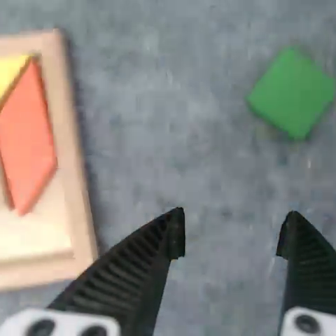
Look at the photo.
The width of the green square at [294, 91] is 4 cm.
